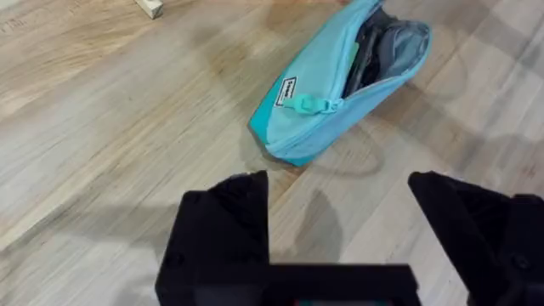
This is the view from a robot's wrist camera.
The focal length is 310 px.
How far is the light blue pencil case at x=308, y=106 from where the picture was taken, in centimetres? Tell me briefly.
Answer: Estimated at 27.1 cm.
